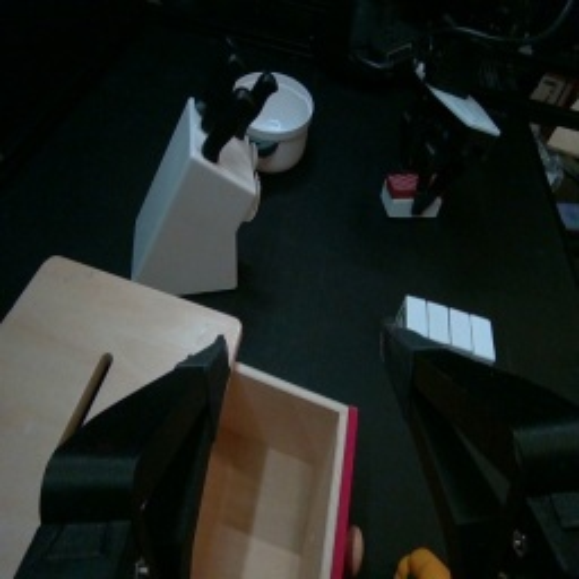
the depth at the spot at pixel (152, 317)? 23.3 cm
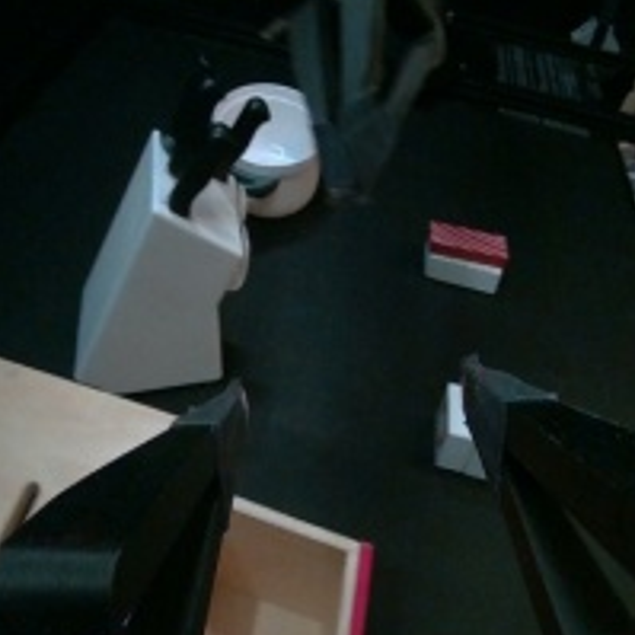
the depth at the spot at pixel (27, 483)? 22.9 cm
